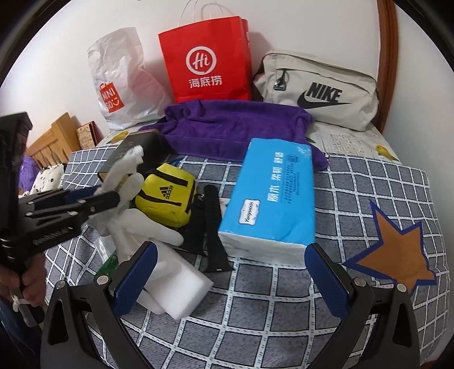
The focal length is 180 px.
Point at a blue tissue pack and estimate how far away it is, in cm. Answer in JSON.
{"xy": [268, 222], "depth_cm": 15.0}
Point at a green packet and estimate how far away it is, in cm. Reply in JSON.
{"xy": [109, 267], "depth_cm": 17.1}
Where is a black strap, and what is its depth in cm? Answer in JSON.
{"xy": [167, 177], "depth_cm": 24.0}
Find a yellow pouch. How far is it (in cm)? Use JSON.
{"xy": [164, 199], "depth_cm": 21.7}
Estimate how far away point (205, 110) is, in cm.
43.5
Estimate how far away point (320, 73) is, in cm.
31.7
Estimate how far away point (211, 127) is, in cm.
38.2
